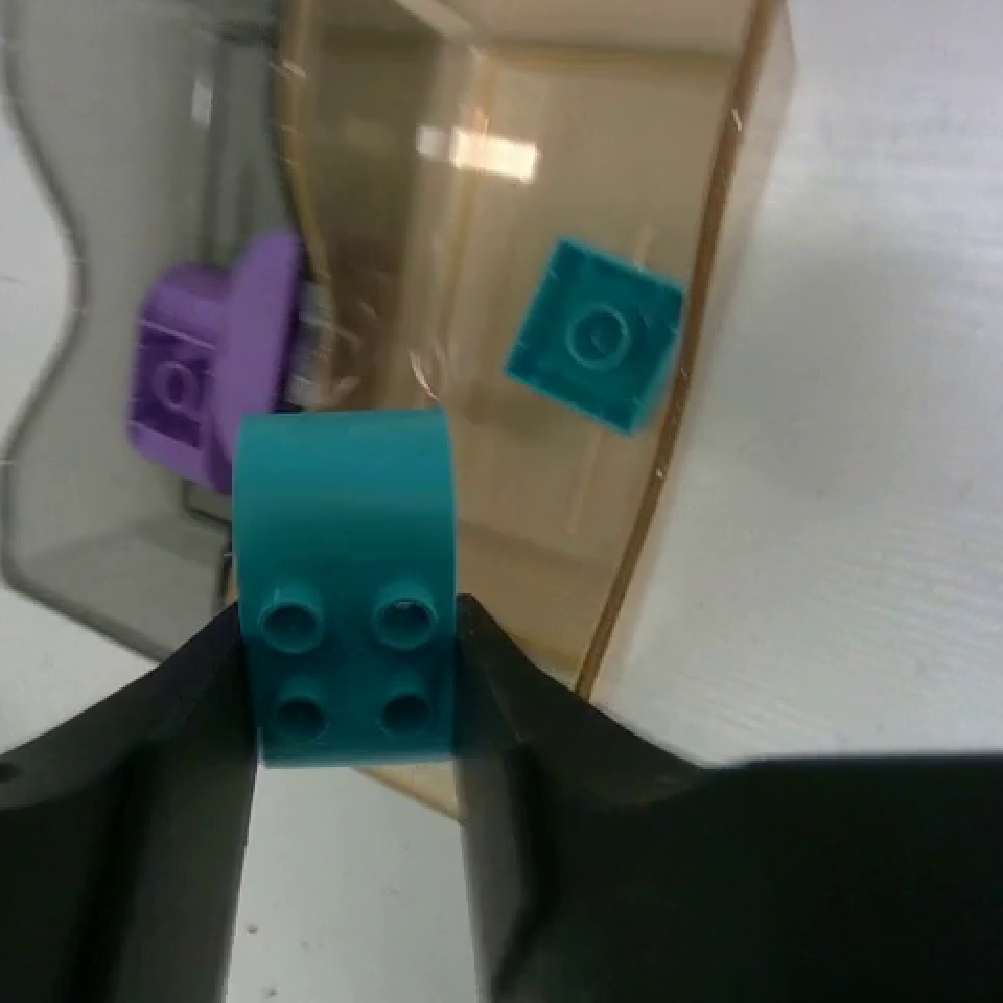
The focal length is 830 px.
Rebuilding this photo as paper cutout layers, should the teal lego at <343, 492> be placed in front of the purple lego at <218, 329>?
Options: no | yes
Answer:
yes
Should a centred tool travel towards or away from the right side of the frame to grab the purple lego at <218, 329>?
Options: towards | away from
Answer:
away from
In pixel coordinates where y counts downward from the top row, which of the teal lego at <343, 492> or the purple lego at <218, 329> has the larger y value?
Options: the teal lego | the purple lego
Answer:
the teal lego
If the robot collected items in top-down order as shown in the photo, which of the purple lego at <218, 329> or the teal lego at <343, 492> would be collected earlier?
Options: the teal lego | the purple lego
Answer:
the purple lego
